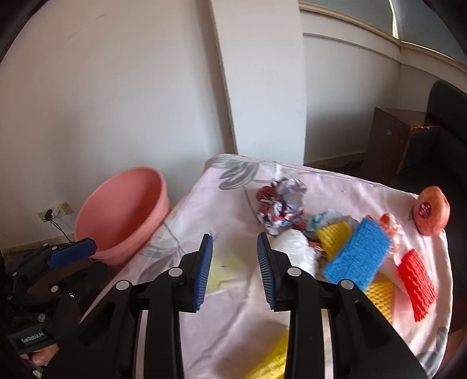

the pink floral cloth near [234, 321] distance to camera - 6.3 inches.
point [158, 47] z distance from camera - 16.2 inches.
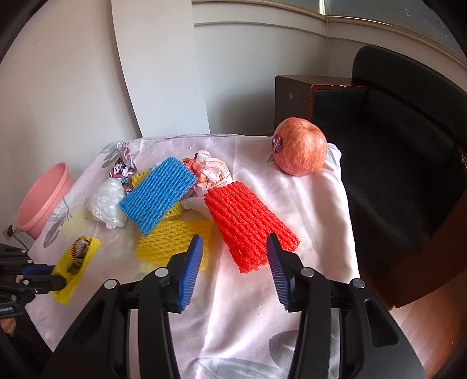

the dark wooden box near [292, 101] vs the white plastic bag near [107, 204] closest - The white plastic bag.
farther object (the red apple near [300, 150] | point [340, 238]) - The red apple near [300, 150].
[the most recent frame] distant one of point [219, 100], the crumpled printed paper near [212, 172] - Point [219, 100].
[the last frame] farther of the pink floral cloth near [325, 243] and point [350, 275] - The pink floral cloth near [325, 243].
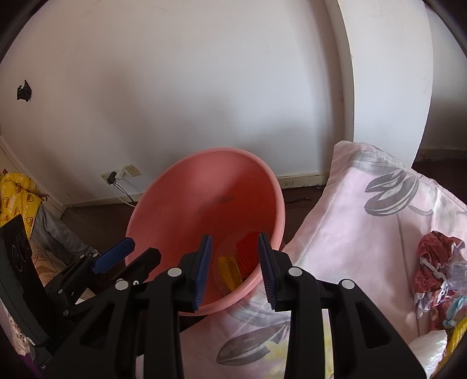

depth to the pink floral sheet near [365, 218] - 6.0 inches.
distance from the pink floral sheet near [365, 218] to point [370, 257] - 1.7 inches.
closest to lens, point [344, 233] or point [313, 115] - Point [344, 233].
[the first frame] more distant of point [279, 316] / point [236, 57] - Point [236, 57].
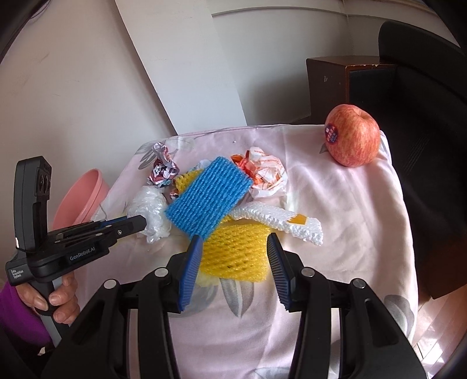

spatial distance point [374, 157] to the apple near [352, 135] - 2.6 inches.
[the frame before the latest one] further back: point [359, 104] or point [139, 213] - Point [359, 104].
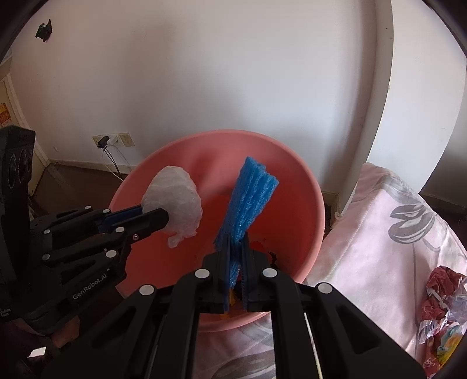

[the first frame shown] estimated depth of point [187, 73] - 19.8 inches.
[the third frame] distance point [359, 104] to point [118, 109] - 32.4 inches.
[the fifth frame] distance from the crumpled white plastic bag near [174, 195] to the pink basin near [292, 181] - 4.8 inches.
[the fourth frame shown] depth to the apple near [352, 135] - 6.5 inches.
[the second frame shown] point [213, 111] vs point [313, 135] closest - Point [313, 135].
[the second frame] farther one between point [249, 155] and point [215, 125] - Point [215, 125].
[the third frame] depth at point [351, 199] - 6.6 inches.
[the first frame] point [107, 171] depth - 26.0 inches.
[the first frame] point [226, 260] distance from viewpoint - 8.7 inches.
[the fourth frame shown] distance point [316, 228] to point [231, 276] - 3.6 inches.
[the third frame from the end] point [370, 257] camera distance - 5.1 inches.
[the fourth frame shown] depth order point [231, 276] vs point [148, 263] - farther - Point [148, 263].
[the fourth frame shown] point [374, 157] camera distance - 7.4 inches.
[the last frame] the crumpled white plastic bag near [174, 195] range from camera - 5.7 inches.
